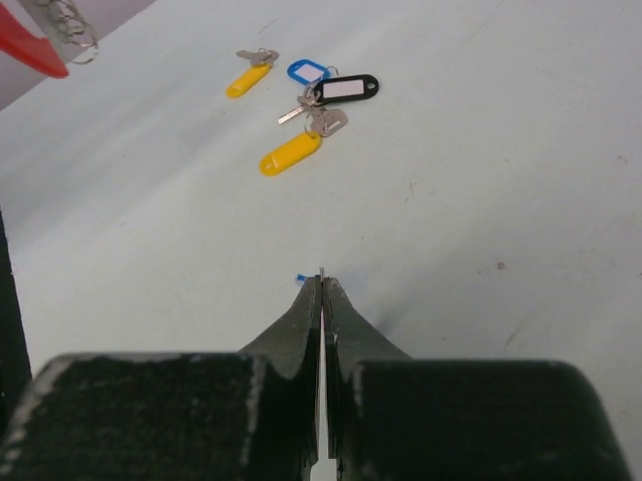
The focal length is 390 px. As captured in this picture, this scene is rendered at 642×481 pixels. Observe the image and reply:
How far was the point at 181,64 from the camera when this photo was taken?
16.11 inches

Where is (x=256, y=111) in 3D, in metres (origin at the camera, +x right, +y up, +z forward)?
(-0.057, 0.108, 0.323)

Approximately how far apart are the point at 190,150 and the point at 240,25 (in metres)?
0.182

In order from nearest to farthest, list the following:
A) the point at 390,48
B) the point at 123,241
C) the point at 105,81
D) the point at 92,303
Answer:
1. the point at 92,303
2. the point at 123,241
3. the point at 390,48
4. the point at 105,81

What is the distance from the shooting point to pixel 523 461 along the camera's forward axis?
0.096 feet

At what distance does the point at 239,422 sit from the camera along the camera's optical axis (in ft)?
0.103

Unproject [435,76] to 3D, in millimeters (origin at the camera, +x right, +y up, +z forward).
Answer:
(79, 119, 279)

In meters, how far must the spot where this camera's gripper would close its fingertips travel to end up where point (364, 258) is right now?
0.074

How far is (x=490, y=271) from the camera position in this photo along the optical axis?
7.59 inches

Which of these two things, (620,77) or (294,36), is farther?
(294,36)

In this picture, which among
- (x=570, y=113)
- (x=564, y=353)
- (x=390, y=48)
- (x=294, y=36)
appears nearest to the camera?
(x=564, y=353)

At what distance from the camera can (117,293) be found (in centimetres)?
26.4

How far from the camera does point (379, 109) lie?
279 mm

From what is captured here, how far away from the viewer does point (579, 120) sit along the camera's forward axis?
223 mm

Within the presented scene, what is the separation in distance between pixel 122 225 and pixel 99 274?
0.041 m

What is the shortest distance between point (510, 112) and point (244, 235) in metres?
0.184

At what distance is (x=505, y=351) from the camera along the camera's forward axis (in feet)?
0.564

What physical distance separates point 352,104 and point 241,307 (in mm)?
168

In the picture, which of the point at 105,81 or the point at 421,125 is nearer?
the point at 421,125

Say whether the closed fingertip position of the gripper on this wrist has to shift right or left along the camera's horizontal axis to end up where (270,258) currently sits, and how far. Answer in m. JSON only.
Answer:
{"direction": "left", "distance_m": 0.032}

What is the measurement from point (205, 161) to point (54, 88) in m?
0.327

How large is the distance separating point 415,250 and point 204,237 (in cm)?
14.2

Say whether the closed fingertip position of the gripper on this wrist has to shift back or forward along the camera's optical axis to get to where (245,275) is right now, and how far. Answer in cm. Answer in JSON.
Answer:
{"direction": "forward", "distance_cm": 8.9}

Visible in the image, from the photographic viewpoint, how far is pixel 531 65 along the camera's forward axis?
257mm

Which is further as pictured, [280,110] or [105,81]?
[105,81]

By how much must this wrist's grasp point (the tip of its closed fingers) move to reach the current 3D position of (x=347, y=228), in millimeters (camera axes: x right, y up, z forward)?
(14, 25, 83)

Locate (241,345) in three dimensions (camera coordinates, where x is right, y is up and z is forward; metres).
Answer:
(-0.046, -0.056, 0.214)
